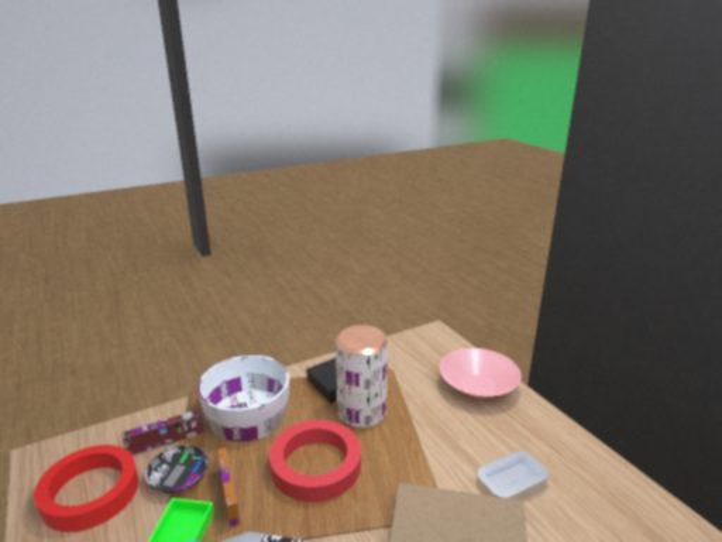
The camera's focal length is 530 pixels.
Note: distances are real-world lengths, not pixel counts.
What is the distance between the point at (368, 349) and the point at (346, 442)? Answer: ~4.5 inches
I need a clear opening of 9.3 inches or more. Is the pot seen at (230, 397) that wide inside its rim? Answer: no
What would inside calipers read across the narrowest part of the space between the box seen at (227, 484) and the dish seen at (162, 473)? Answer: ~0.5 inches
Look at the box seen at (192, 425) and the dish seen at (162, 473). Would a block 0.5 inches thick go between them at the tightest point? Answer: yes
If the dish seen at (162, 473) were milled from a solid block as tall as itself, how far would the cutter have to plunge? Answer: ~0.4 inches
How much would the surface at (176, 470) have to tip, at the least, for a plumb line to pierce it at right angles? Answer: ~0°
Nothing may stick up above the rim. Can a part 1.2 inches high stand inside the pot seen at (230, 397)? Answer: yes
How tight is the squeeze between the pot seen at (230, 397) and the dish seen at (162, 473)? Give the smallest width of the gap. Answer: ~1.3 inches
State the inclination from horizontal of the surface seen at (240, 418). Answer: ~86°
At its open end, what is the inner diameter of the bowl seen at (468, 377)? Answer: ~4.4 inches
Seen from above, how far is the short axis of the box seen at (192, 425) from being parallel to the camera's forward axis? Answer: ~27°
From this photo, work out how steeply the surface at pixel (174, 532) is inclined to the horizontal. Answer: ~0°
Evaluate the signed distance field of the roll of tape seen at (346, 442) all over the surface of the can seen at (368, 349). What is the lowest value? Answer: ~0.9 inches
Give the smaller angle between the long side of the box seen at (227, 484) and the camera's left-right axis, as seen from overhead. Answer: ~70°
